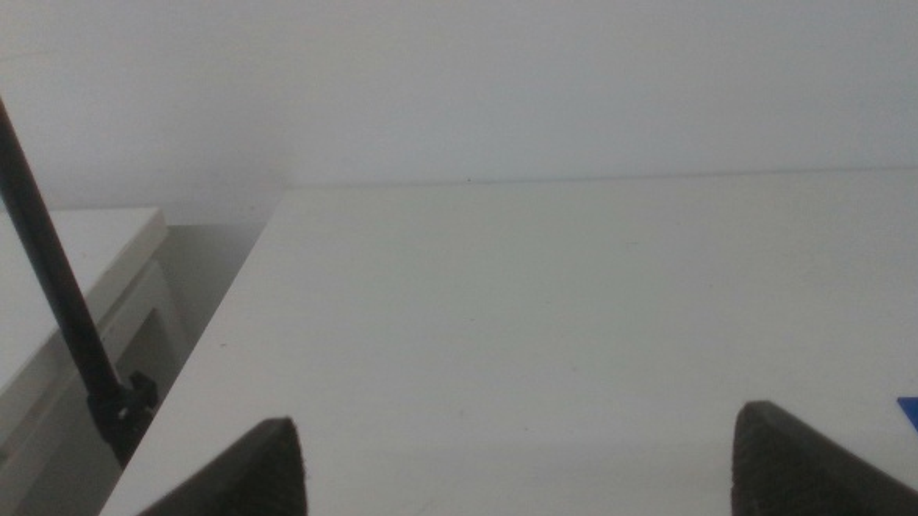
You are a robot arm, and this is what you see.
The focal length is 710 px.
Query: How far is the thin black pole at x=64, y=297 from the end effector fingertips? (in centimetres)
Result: 43.0
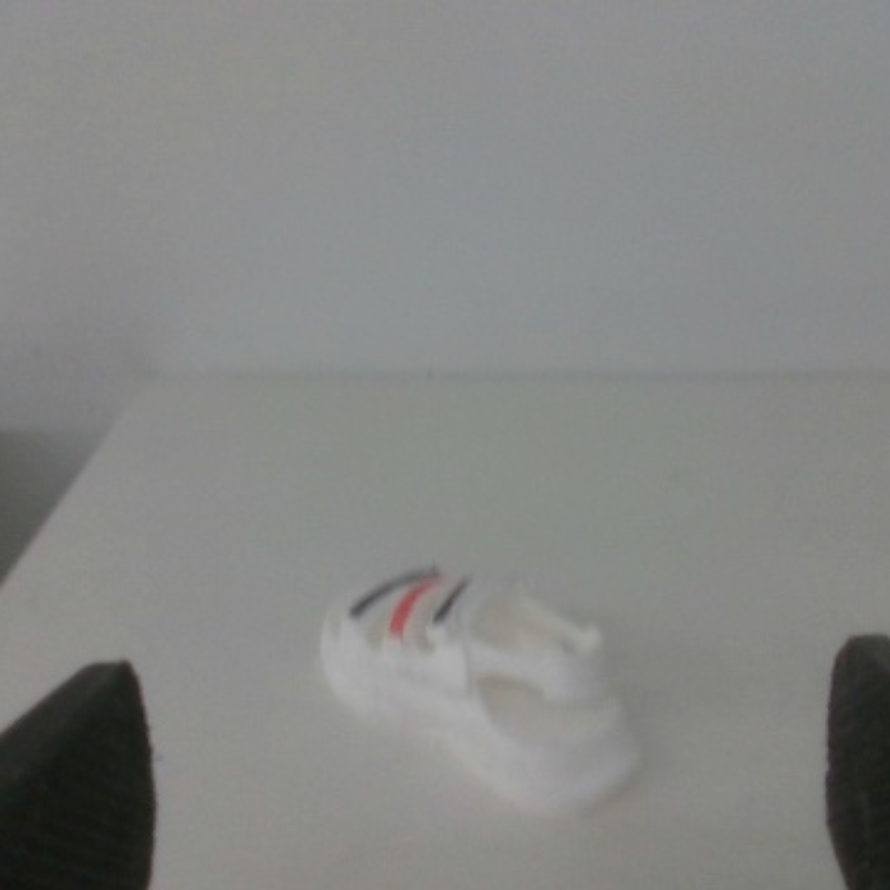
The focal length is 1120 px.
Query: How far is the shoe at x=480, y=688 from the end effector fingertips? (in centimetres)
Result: 24.7
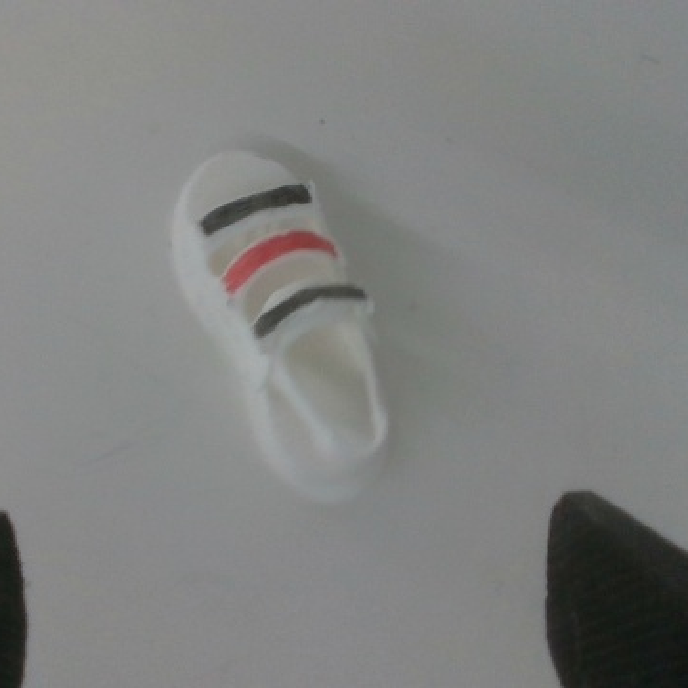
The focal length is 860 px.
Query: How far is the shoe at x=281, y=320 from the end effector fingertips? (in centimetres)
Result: 16.4
